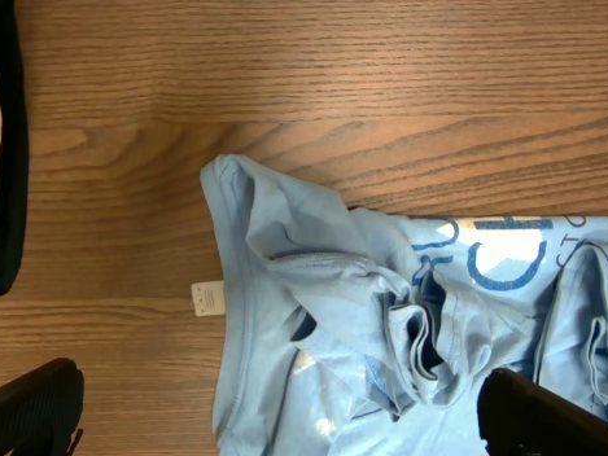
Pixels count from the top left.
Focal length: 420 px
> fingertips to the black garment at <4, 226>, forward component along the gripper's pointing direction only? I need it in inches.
It's 7.0 inches.
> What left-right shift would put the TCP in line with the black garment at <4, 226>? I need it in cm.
It comes to 18.4 centimeters to the left.
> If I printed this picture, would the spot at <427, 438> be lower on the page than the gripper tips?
Yes.
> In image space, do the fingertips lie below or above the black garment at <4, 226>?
The fingertips appear below the black garment at <4, 226> in the camera image.
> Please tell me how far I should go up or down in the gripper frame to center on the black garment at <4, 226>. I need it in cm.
Move 4.4 centimeters down.
